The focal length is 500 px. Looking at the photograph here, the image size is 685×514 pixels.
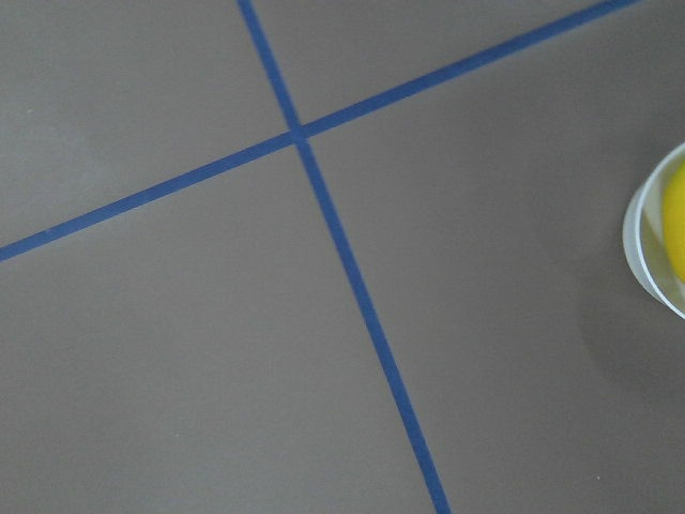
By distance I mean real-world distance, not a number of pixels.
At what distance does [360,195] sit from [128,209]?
0.573ft

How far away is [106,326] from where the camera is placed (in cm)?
37.4

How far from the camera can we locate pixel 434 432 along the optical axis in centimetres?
34.8

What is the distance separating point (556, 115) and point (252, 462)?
1.073 ft

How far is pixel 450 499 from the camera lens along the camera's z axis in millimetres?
346

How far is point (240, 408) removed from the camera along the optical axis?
1.189 ft

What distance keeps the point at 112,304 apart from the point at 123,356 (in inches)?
1.55

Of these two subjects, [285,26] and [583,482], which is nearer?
[583,482]

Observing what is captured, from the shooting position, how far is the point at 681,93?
336 mm

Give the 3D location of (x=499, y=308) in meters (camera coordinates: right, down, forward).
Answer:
(0.109, 0.035, 0.345)

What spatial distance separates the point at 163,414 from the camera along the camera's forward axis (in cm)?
36.8

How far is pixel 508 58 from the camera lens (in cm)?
34.8

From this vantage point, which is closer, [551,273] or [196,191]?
[551,273]

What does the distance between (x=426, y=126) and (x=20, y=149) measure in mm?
311

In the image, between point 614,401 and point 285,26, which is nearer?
point 614,401

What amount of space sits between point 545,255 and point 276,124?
21.2 cm

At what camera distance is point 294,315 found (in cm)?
36.0

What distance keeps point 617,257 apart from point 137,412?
14.18 inches

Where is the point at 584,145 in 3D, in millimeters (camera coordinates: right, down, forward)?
(167, -78, 342)

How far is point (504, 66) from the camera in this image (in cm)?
34.8

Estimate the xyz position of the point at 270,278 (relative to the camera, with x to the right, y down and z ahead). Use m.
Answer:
(-0.053, 0.014, 0.362)
